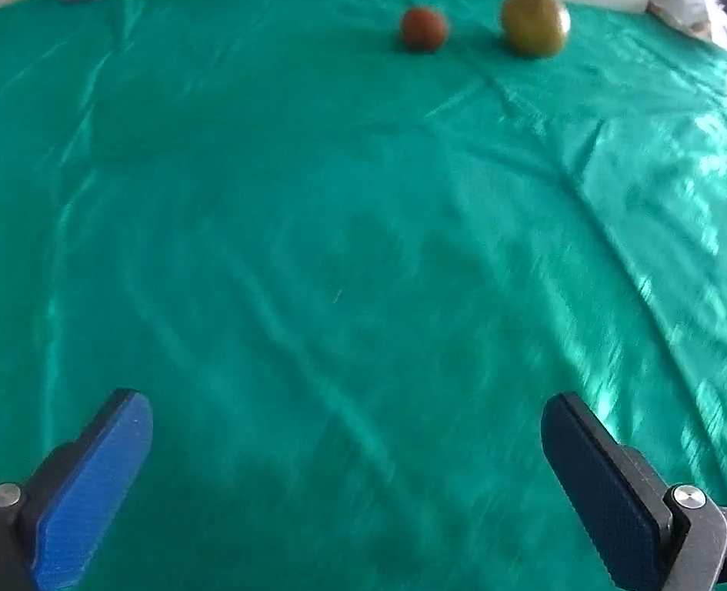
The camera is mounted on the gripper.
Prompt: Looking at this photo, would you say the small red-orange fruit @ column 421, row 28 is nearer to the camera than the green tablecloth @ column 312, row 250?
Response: No

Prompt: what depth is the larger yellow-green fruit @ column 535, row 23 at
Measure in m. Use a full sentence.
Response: The distance between the lens and the larger yellow-green fruit @ column 535, row 23 is 0.264 m.

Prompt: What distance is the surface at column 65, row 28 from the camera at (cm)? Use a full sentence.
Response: In this image, the depth of the surface at column 65, row 28 is roughly 26.7 cm.

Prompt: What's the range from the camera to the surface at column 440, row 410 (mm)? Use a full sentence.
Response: From the viewpoint of this photo, the surface at column 440, row 410 is 151 mm away.

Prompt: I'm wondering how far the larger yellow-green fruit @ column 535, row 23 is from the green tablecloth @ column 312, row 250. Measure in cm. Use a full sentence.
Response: The distance separating the green tablecloth @ column 312, row 250 and the larger yellow-green fruit @ column 535, row 23 is roughly 22.7 cm.

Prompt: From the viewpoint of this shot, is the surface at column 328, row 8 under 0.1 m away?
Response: No

